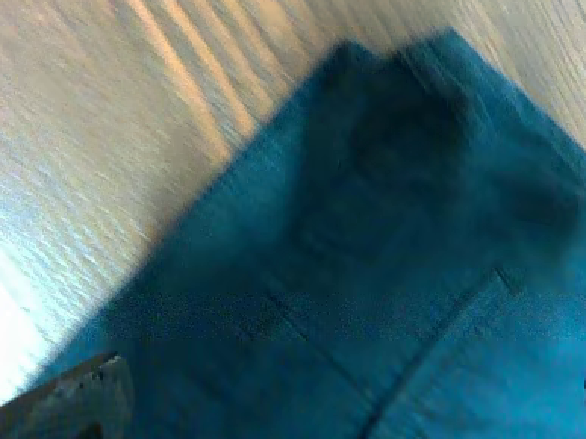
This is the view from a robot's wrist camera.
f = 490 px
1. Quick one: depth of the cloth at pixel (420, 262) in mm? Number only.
201
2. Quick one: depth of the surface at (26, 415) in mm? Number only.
75
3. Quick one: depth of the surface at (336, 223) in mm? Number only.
191
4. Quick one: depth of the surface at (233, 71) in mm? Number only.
180
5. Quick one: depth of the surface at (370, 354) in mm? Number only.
193
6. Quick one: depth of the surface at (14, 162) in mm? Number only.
160
